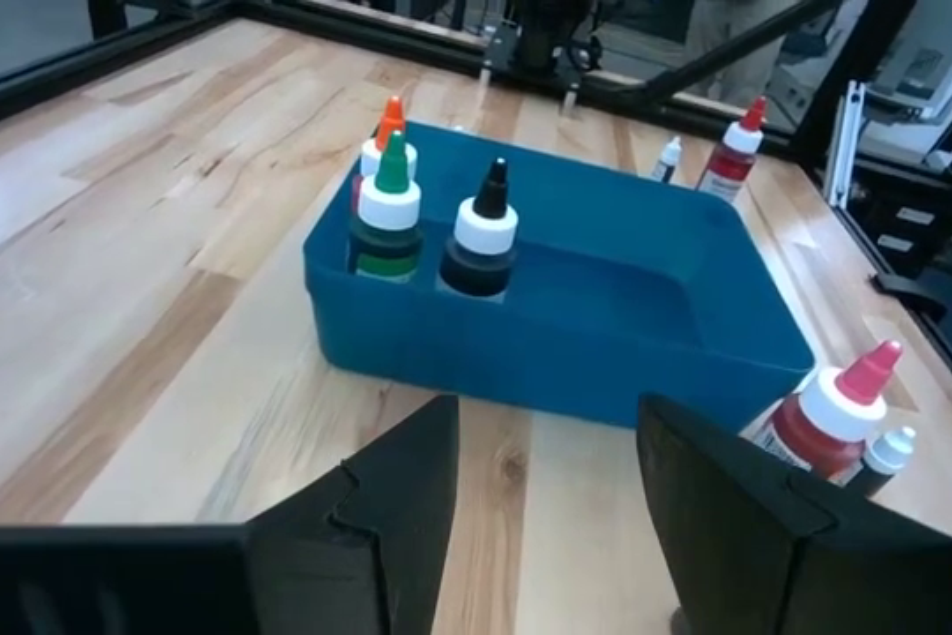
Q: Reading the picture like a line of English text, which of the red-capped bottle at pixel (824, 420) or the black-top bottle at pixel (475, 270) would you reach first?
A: The black-top bottle
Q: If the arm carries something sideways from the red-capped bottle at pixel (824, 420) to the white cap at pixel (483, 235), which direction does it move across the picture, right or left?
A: Left
